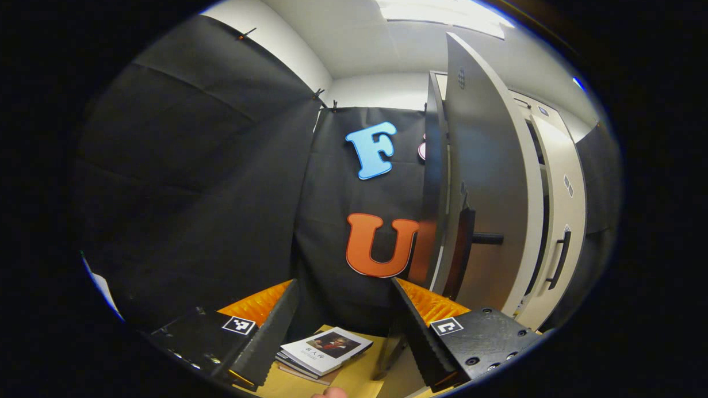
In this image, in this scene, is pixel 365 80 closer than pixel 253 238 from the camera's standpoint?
No

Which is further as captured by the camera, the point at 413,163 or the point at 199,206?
the point at 413,163

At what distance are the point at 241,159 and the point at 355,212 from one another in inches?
20.20

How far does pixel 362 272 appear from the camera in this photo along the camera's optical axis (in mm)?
708

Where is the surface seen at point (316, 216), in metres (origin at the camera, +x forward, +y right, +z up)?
(0.765, -0.161, -0.084)

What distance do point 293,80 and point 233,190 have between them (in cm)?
63.1

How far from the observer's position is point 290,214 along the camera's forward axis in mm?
734

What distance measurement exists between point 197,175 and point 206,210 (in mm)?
118

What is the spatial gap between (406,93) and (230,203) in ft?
5.462

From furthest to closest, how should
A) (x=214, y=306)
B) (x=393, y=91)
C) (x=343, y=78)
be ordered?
(x=343, y=78), (x=393, y=91), (x=214, y=306)

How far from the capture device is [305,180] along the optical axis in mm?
805

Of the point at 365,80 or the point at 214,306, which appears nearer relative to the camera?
the point at 214,306

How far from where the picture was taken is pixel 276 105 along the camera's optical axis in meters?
0.604

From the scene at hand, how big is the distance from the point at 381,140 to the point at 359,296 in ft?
2.737

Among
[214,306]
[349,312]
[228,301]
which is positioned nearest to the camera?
[214,306]

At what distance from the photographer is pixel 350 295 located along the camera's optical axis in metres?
0.691

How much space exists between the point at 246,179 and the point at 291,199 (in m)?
0.243

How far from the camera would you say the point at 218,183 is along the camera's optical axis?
0.431m

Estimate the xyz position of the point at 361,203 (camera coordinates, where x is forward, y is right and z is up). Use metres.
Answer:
(0.802, 0.033, -0.021)

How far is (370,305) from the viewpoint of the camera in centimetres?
66.7

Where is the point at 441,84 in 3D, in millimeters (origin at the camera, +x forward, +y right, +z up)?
(369, 242, 358)

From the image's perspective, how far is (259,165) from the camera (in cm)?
57.9

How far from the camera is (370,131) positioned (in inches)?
34.72
